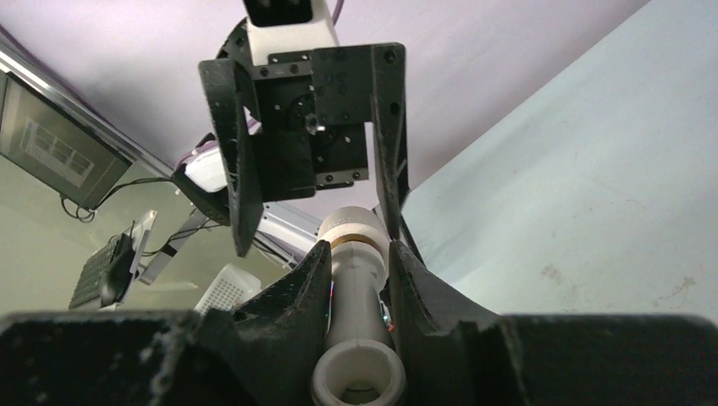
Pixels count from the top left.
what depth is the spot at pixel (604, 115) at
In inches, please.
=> 24.5 in
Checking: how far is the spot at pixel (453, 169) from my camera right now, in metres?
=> 0.818 m
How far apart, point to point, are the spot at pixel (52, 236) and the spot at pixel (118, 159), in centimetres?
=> 55.5 cm
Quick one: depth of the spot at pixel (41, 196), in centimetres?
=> 90.0 cm
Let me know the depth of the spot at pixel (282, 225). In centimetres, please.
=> 57.1 cm
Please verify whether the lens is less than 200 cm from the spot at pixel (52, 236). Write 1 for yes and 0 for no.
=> 1
